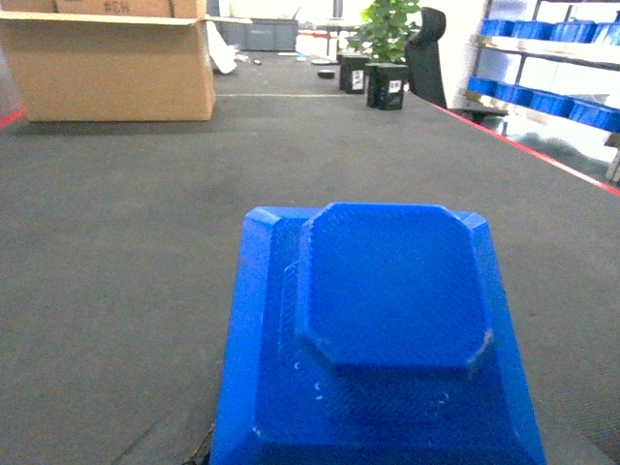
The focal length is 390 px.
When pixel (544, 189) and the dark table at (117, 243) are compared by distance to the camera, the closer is the dark table at (117, 243).
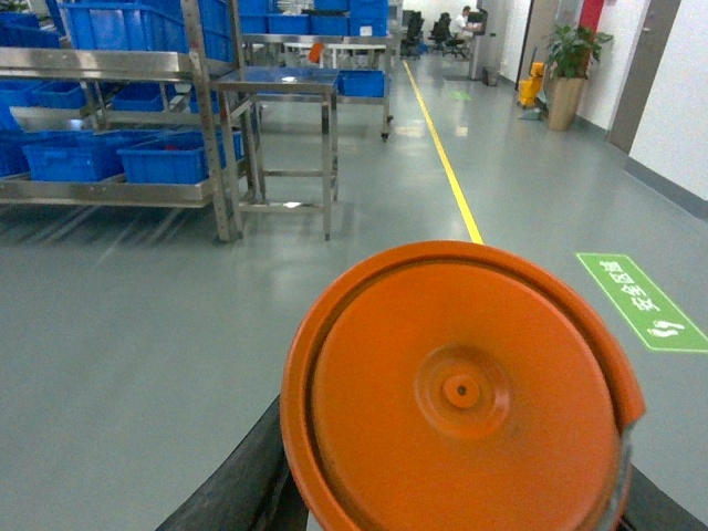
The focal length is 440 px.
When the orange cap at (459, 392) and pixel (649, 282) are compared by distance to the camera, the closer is the orange cap at (459, 392).
